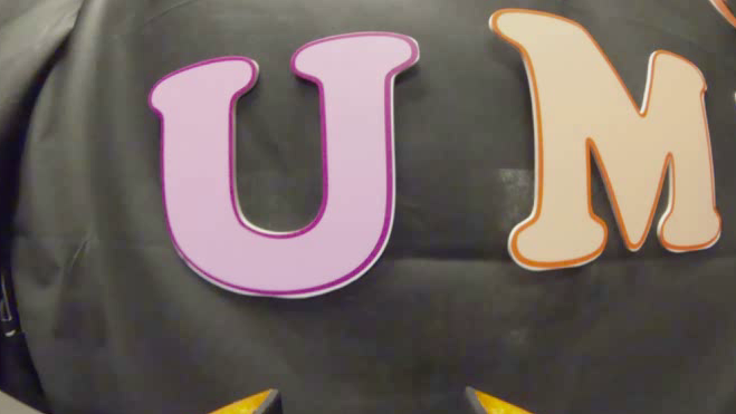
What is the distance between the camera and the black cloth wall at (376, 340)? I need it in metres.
0.316 metres

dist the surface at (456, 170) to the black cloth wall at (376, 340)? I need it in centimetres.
19.1 centimetres

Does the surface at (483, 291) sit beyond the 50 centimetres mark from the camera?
no

